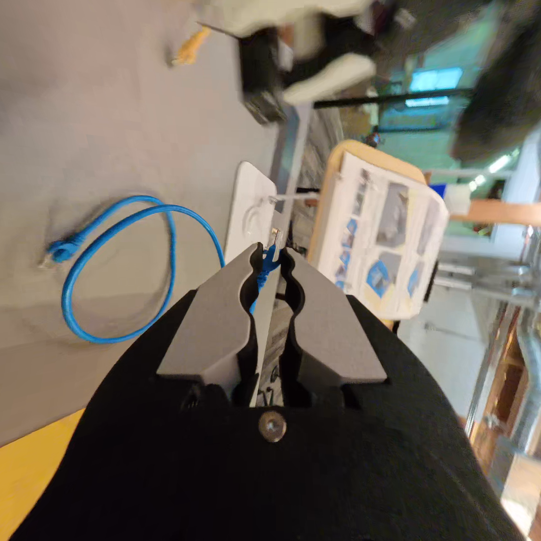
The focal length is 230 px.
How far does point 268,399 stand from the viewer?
315.5 cm

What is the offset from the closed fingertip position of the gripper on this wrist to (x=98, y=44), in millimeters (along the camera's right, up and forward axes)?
(-150, 182, 45)

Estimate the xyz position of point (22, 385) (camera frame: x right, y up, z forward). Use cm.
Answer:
(-21.8, -10.1, 19.9)

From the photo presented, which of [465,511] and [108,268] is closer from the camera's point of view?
[465,511]

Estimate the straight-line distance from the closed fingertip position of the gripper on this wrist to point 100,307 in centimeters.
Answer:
21.4

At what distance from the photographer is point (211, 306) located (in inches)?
3.41

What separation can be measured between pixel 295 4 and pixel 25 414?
1.180 feet

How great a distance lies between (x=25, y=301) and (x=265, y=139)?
457 mm

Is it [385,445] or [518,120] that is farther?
[518,120]

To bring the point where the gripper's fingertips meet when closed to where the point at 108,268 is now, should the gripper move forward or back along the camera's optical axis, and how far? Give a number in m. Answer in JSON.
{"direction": "forward", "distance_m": 0.093}

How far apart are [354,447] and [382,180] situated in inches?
18.41

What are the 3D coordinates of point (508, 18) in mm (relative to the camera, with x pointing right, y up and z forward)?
(104, 110, 99)

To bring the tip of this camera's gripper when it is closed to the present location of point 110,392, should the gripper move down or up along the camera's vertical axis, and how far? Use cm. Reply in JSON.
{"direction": "down", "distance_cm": 4.7}

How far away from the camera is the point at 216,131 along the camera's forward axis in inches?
13.57

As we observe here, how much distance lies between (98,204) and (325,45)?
234mm

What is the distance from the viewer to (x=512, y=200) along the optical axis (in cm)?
305.7

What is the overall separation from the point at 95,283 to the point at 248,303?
0.216 m

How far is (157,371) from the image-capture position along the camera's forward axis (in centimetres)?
6.4

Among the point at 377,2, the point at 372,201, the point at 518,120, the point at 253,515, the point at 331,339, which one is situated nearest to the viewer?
the point at 253,515

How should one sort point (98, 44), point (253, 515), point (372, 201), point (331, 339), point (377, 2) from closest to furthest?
point (253, 515) → point (331, 339) → point (377, 2) → point (98, 44) → point (372, 201)

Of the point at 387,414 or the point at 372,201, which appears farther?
the point at 372,201

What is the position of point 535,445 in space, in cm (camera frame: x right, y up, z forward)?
(269.7, -178.2, 231.0)

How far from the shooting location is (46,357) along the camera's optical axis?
0.694 feet

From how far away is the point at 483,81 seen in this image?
0.104m

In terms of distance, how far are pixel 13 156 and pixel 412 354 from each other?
276 mm

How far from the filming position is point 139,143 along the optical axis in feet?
0.811

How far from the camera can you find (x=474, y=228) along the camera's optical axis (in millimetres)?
3497
